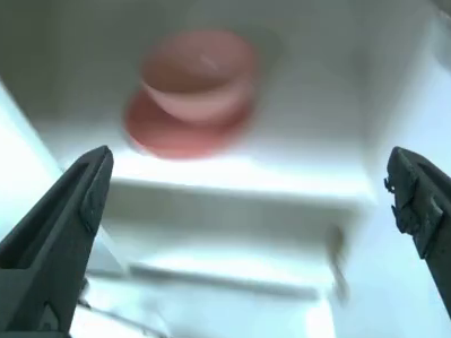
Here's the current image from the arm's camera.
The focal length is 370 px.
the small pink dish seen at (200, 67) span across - 13.5 cm
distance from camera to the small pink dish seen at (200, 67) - 49.9 cm
